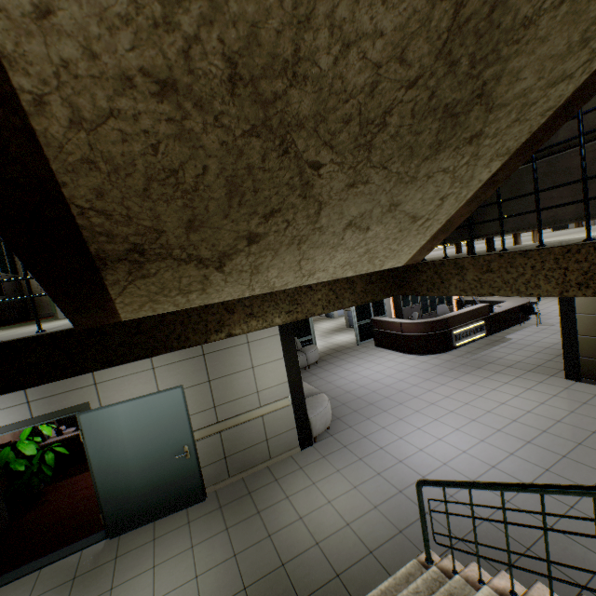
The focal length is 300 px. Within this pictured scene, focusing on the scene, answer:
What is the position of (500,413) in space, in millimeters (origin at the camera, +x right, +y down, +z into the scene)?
(4184, 2395, 6156)

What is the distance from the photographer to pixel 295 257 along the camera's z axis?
188cm

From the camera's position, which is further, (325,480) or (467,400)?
(467,400)

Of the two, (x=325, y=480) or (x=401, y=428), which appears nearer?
(x=325, y=480)

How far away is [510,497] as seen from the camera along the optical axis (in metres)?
4.17

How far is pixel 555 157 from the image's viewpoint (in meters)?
1.98

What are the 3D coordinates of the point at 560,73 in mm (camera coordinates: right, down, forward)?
(1180, -1012, 1341)

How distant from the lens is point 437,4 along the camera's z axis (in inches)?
35.4

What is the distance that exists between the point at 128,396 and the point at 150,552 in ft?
7.27

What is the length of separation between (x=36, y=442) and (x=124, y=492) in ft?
10.8

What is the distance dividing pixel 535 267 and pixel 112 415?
547 cm

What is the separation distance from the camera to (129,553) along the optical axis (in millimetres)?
4316

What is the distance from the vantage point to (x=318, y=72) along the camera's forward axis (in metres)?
0.94

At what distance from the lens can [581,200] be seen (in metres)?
1.83

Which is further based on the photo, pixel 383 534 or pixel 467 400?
pixel 467 400

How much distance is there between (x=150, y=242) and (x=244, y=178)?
0.51 m

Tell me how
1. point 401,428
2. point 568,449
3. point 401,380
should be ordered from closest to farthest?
point 568,449 → point 401,428 → point 401,380

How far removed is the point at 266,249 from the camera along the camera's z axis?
5.53ft

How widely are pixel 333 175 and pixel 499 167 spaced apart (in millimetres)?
1216

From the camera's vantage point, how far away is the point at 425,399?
7285 millimetres

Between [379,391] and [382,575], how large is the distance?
4854 millimetres

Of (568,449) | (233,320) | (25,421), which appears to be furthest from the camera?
(568,449)

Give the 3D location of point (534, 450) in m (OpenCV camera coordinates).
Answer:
(3.95, 2.55, 4.98)
